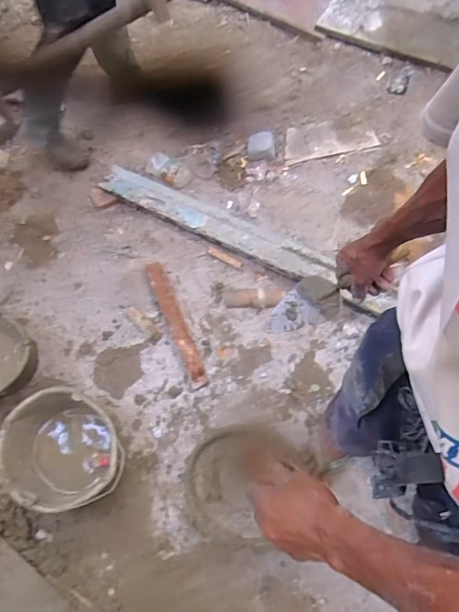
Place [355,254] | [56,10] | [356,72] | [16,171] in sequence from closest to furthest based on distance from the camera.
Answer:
[355,254] < [56,10] < [16,171] < [356,72]

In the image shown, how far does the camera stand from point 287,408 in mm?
1396

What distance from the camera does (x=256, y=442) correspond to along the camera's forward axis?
119.4 cm

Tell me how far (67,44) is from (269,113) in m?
0.925

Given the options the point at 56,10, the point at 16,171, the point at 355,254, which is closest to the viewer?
the point at 355,254

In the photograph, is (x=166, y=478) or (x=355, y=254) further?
(x=166, y=478)

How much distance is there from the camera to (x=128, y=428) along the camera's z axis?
140.1 centimetres

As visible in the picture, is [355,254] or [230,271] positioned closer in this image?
[355,254]

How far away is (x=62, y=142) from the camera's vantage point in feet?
5.747

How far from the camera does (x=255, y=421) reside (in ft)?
4.529

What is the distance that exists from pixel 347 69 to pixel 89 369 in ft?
5.783

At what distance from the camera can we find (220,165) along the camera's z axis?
1.744 metres

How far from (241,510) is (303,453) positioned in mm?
270

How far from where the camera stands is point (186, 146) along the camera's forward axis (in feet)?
6.079

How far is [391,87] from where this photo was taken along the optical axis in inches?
74.79

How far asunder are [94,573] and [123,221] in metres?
1.102

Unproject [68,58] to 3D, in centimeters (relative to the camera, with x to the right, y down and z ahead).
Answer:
(-54.2, -83.1, 138.0)

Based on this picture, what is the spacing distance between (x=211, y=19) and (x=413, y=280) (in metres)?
2.242

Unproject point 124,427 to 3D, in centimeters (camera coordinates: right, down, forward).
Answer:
(-32.7, 37.0, 140.8)

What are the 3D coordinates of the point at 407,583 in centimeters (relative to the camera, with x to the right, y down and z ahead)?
(14.3, 22.0, 38.2)

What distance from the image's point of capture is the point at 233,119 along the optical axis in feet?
6.262

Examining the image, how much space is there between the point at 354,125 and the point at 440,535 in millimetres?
1719

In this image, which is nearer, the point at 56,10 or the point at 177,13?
the point at 56,10
